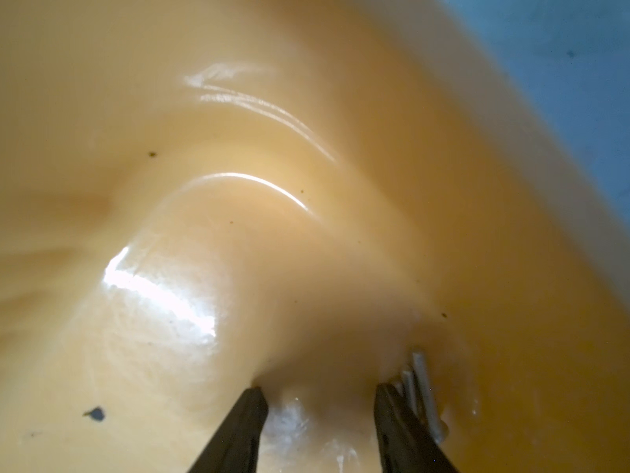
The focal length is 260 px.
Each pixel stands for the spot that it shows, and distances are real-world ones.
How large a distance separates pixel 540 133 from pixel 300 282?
9.7 centimetres

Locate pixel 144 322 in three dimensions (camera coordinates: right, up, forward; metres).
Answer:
(-0.056, -0.026, 0.086)

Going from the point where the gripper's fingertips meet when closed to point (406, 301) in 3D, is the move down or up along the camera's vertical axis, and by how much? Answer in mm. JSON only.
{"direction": "up", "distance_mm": 33}

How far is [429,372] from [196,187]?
0.098m

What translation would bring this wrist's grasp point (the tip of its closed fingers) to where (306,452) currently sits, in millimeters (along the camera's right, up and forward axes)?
(-3, -21, 2)

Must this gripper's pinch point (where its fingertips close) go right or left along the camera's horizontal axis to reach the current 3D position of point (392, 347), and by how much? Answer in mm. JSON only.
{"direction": "right", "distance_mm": 28}

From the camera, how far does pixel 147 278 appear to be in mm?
84

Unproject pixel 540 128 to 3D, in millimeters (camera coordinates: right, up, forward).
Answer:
(78, 35, 94)

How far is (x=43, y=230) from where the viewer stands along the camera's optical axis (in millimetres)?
76

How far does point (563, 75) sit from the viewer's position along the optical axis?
9.2cm

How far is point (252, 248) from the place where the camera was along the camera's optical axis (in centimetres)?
8.5

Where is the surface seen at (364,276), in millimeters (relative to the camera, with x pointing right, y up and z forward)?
(17, -13, 89)

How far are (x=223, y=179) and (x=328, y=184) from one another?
33 millimetres

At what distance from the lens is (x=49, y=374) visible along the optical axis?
8.4 centimetres

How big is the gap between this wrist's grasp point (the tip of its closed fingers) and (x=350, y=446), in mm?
23

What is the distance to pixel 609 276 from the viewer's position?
0.104 metres

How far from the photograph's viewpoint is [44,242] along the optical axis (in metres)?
0.077

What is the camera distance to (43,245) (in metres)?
0.077

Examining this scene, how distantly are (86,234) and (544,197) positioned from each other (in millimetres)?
154

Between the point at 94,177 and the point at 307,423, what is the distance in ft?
0.331

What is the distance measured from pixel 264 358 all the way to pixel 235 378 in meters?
0.012

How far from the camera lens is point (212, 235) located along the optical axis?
0.274 ft
